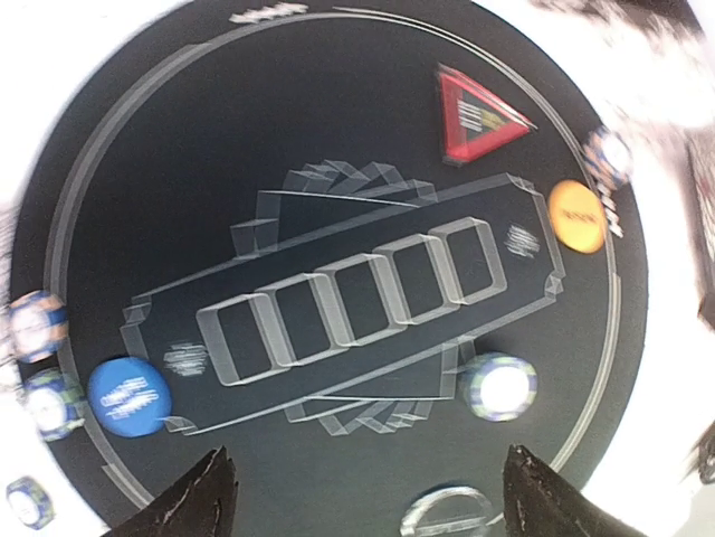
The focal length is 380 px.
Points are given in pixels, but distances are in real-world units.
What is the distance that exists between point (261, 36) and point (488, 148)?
169 mm

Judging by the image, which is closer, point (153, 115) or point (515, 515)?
point (515, 515)

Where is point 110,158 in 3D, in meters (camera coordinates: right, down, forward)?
(-0.159, -0.074, 0.191)

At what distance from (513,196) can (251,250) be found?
6.66 inches

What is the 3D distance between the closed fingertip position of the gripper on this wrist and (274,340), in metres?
0.13

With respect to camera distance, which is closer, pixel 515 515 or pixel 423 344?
pixel 515 515

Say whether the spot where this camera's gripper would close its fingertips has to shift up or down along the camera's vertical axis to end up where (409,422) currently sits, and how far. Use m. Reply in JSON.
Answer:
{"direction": "down", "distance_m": 0.036}

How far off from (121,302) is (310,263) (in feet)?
0.39

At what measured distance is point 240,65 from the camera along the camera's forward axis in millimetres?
207

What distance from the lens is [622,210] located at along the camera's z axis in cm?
25.2

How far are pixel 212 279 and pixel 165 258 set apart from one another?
0.103 ft

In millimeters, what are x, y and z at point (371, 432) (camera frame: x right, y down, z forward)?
(4, 94, 214)

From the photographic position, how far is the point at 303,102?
213 mm

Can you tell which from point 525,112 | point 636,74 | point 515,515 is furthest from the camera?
point 636,74

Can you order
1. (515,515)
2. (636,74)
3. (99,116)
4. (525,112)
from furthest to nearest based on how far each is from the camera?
(636,74) → (525,112) → (99,116) → (515,515)

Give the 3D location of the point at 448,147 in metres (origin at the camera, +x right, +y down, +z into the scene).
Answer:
(0.053, -0.082, 0.227)

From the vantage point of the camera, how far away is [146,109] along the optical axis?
19.6 cm

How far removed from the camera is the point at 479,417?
226 mm

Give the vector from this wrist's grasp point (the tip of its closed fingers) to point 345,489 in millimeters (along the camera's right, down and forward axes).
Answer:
(-13, 80, 118)

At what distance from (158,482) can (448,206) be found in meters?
0.26

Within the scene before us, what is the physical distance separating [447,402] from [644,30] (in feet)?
1.41

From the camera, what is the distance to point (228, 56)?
20.5 cm

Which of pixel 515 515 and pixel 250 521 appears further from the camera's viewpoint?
pixel 250 521

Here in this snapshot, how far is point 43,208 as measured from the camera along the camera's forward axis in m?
0.18

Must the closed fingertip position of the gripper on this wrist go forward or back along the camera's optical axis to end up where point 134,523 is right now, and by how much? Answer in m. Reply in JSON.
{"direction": "back", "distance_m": 0.039}

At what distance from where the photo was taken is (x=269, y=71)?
0.21 meters

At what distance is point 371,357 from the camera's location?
0.21m
